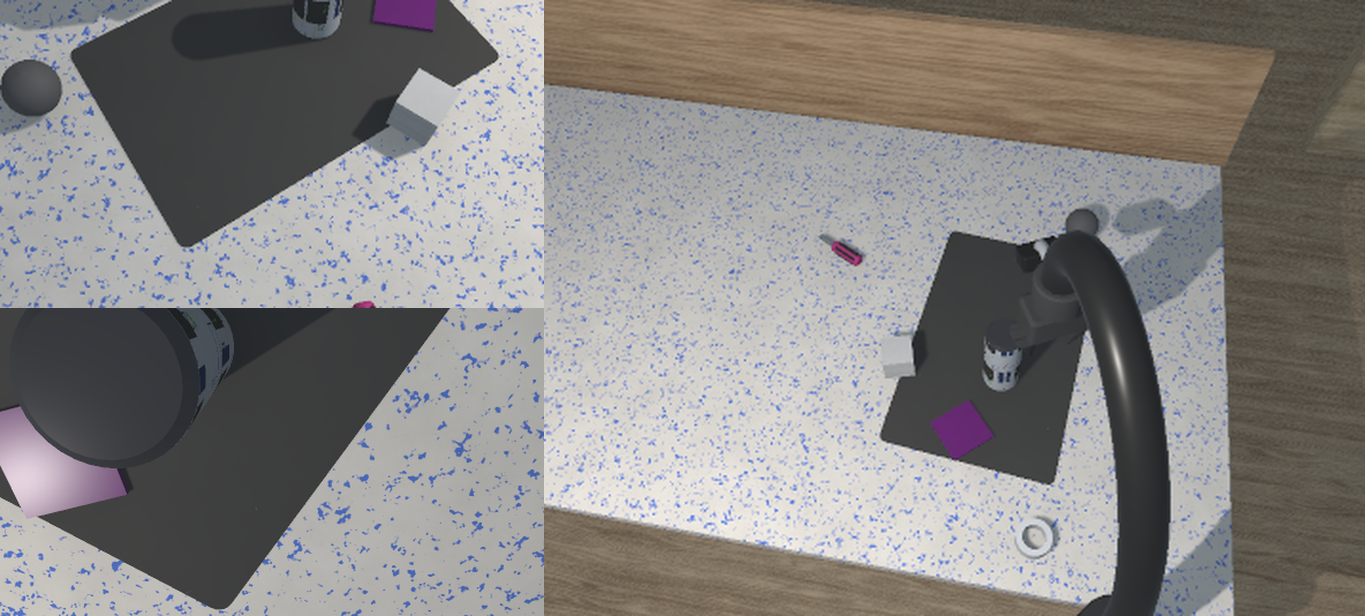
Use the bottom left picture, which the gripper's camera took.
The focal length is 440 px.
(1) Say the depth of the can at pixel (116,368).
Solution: roughly 11.8 centimeters
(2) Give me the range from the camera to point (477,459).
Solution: roughly 26.9 centimeters
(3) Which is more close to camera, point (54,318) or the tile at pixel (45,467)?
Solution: point (54,318)
